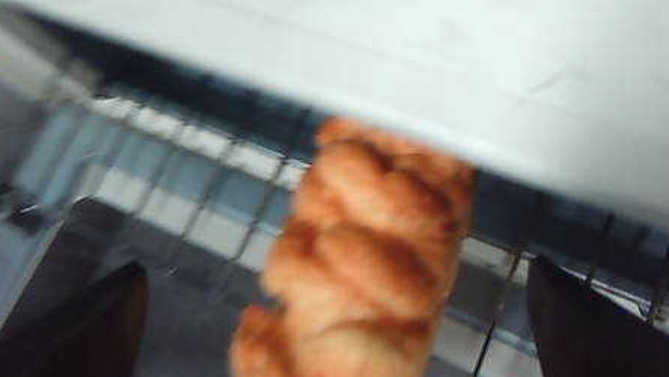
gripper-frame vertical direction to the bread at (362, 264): down
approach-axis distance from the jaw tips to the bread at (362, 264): 0.056 m
